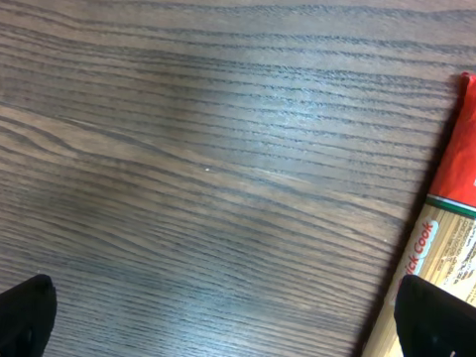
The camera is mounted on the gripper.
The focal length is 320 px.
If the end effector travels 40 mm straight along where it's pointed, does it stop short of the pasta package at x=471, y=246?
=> Yes
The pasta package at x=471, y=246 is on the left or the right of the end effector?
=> Right
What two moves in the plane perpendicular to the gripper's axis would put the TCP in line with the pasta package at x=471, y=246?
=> Right: 130 mm, then down: 31 mm
